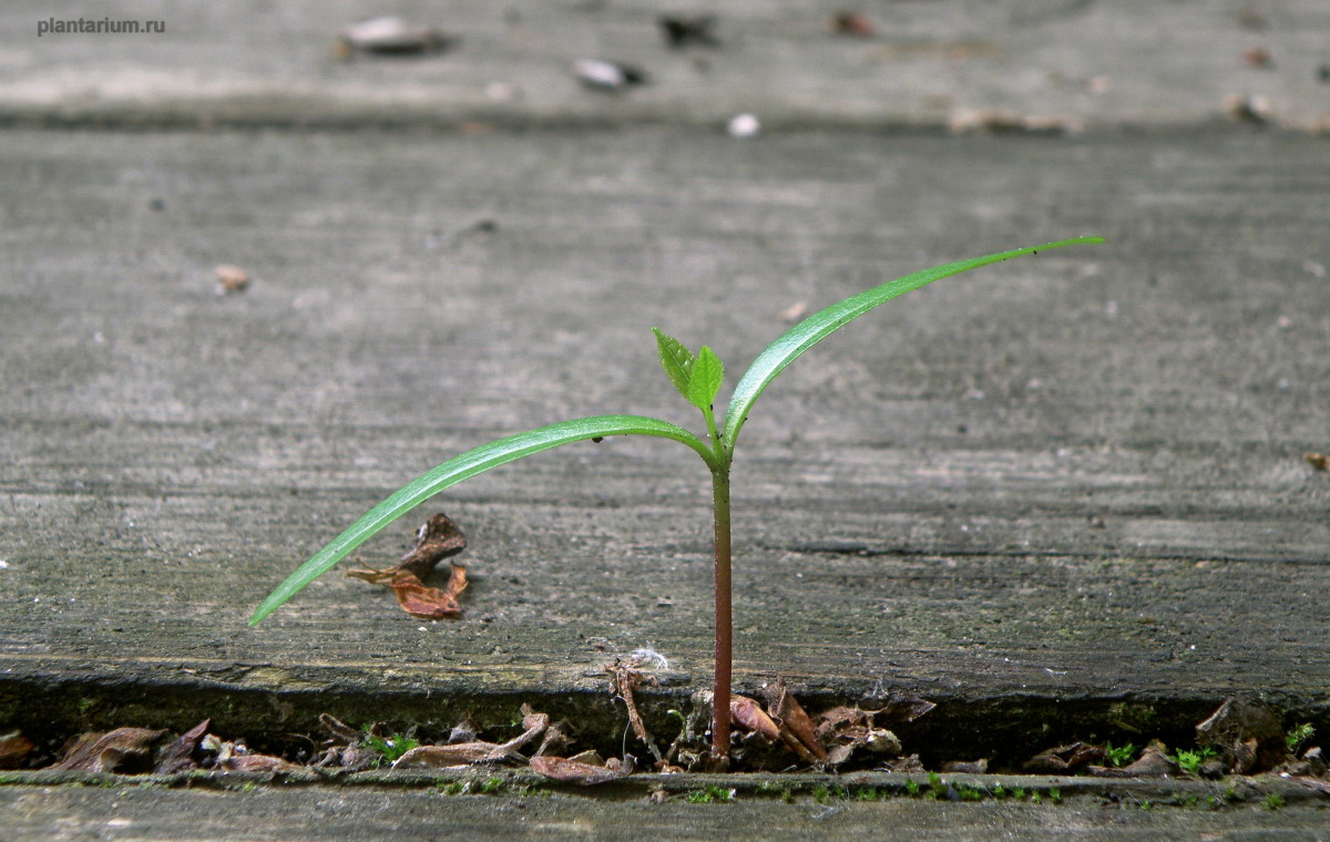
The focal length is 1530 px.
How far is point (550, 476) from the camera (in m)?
0.204
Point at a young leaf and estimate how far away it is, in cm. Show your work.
Pixel: (458, 475)
Opposite edges: (251, 618), (681, 428)
Size in pixels = √((681 − 251)² + (618 − 428)²) = 470 px
True size ≈ 4.2 cm
Distance from the camera = focal length × true size ÷ size in pixels = 1530 × 4.2 ÷ 470 = 13.7 cm
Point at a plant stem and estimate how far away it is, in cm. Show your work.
Pixel: (723, 615)
Opposite edges: (719, 761), (723, 458)
Size in pixels = √((723 − 719)² + (761 − 458)²) = 303 px
True size ≈ 3.1 cm
Distance from the camera = focal length × true size ÷ size in pixels = 1530 × 3.1 ÷ 303 = 15.7 cm
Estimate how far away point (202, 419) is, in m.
0.212
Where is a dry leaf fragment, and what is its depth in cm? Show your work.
Pixel: (474, 748)
Opposite edges: (394, 768), (548, 727)
Size in pixels = √((548 − 394)² + (768 − 727)²) = 159 px
True size ≈ 1.7 cm
Distance from the camera = focal length × true size ÷ size in pixels = 1530 × 1.7 ÷ 159 = 16.4 cm
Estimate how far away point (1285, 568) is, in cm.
18.4
